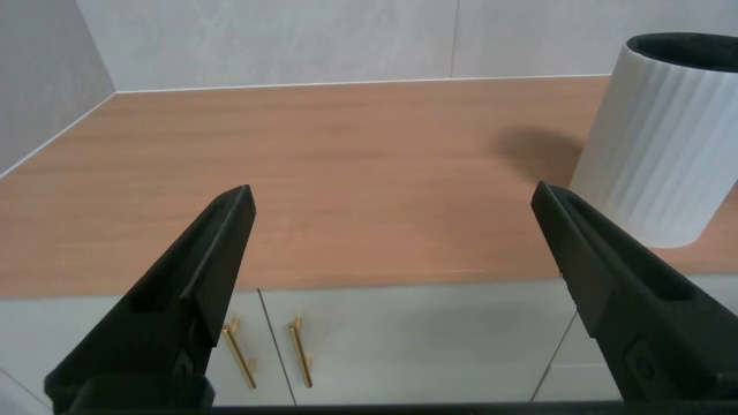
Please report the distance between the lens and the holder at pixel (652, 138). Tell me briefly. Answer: Along the camera's viewing axis, the holder at pixel (652, 138) is 362 mm out.
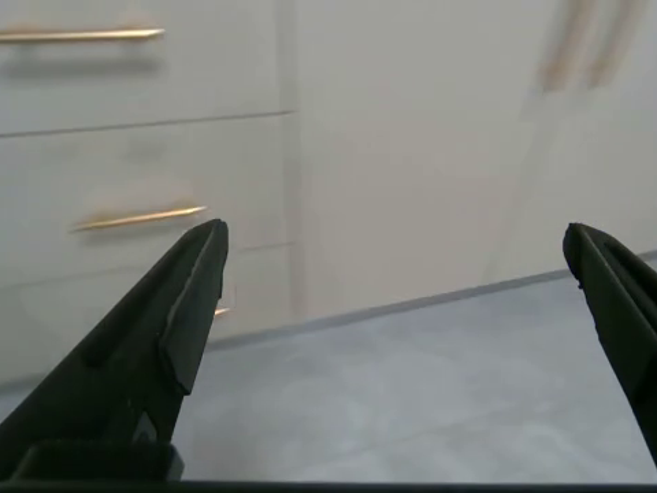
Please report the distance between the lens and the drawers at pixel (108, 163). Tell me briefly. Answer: Along the camera's viewing axis, the drawers at pixel (108, 163) is 569 mm out.
